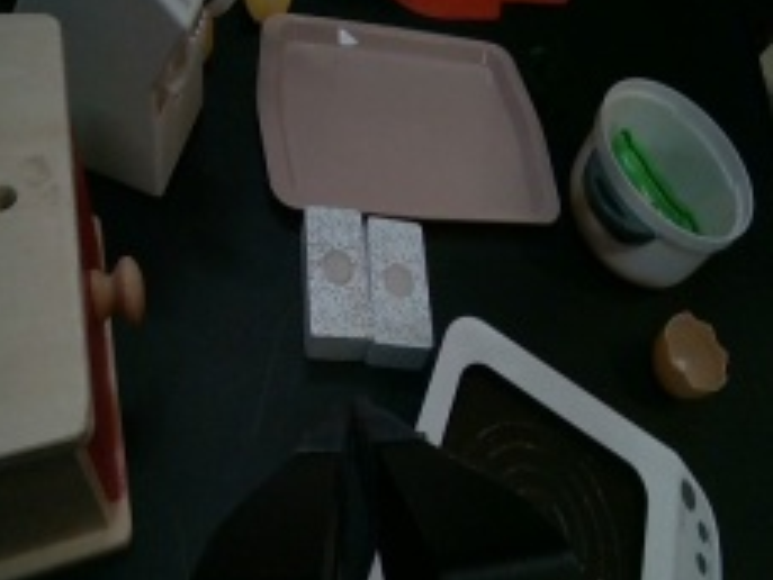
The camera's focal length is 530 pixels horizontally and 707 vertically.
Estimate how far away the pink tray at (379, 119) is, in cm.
46.3
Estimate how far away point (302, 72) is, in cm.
45.2
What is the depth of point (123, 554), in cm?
27.3
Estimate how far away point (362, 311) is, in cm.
33.5
